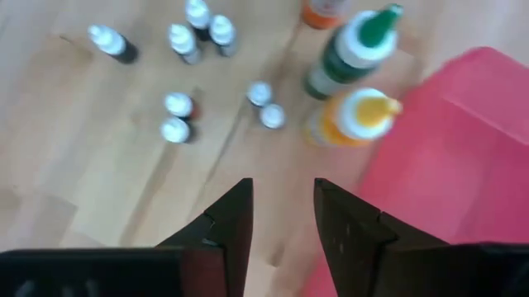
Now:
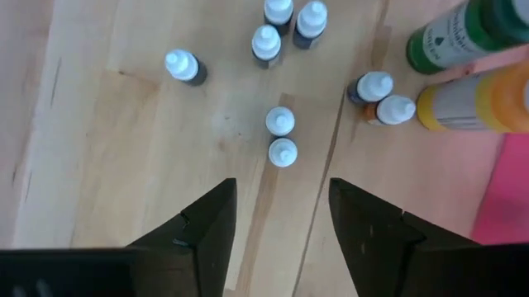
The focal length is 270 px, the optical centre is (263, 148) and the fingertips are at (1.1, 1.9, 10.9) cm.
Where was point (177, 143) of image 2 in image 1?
[97, 108]
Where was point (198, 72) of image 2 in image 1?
[126, 51]
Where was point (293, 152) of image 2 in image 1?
[185, 132]
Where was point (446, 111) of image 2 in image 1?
[312, 125]
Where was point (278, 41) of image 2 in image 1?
[189, 40]
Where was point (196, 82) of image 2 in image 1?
[123, 60]
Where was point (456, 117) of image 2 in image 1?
[316, 130]
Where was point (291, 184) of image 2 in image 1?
[187, 163]
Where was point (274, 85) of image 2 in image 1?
[190, 78]
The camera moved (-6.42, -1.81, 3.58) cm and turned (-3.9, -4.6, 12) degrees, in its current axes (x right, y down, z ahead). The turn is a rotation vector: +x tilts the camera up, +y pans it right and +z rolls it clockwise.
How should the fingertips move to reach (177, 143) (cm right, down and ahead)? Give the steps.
In image 1: (97, 108)
Lens distortion: small
Without the rotation = (97, 108) rotated by (3.9, 4.6, -12) degrees = (118, 123)
Disparity in x = 118 - 177 = -59 px
Pixels from centre = 118 - 263 = -145 px
Depth = (focal length × move right - pixels from centre × move ahead) / disparity = (270 × (-6.42) - (-145) × 3.58) / (-59) = (-1733.4 - (-519.1)) / (-59) = -1214.3 / (-59) = 20.6 cm
Right of the camera = (x - centre x) × depth / focal length = (177 - 263) × 20.6 / 270 = -6.6 cm
Down from the camera = (y - centre y) × depth / focal length = (143 - 148) × 20.6 / 270 = -0.4 cm
From the fingertips = (right, down, depth) - fingertips = (-6.6, -0.4, 20.6) - (1.1, 1.9, 10.9) = (-7.7, -2.3, 9.7) cm
Between the fingers? no
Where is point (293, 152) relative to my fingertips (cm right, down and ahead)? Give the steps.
In image 1: (185, 132)
Lens distortion: small
Without the rotation = (185, 132) rotated by (3.9, 4.6, -12) degrees = (204, 128)
Disparity in x = 204 - 293 = -89 px
Pixels from centre = 204 - 263 = -59 px
Depth = (focal length × move right - pixels from centre × move ahead) / disparity = (270 × (-6.42) - (-59) × 3.58) / (-89) = (-1733.4 - (-211.22)) / (-89) = -1522.18 / (-89) = 17.1 cm
Right of the camera = (x - centre x) × depth / focal length = (293 - 263) × 17.1 / 270 = 1.9 cm
Down from the camera = (y - centre y) × depth / focal length = (152 - 148) × 17.1 / 270 = 0.3 cm
From the fingertips = (right, down, depth) - fingertips = (1.9, 0.3, 17.1) - (1.1, 1.9, 10.9) = (0.8, -1.6, 6.2) cm
Between the fingers? no
